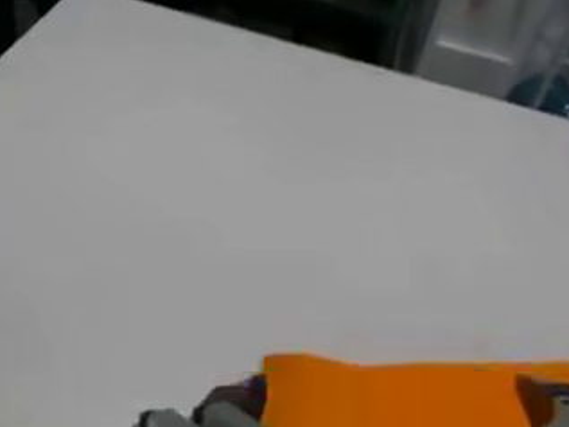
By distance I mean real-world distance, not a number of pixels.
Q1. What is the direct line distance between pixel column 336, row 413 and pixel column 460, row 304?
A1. 126mm

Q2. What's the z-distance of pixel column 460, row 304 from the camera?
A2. 370mm

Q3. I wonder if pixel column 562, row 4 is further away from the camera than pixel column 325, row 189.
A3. yes

